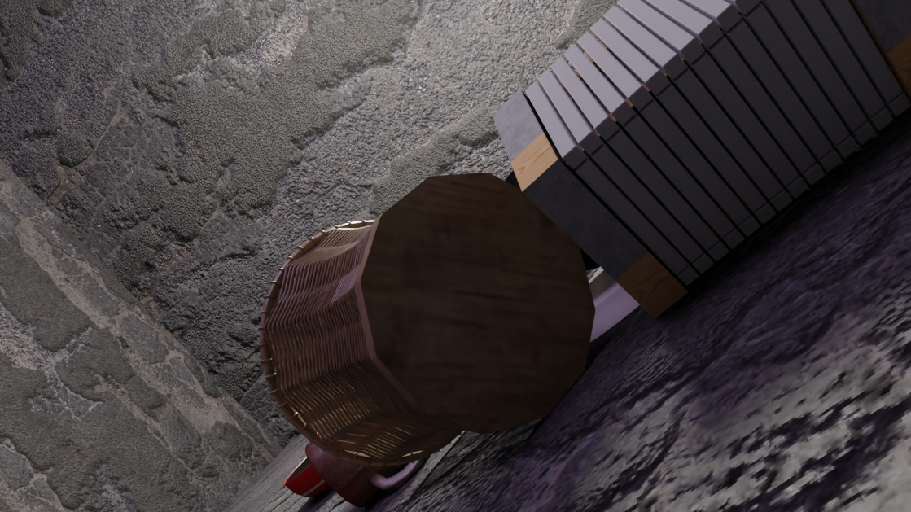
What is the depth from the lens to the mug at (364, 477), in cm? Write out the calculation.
Edge pixels: (305, 449), (422, 466)
True size parallel to the image plane ≈ 12.0 cm
Apparent size = √((422 − 305)² + (466 − 449)²) = 118 px
Focal length ≈ 750 px
Depth = focal length × true size / apparent size = 750 × 12.0 / 118 = 76.3 cm
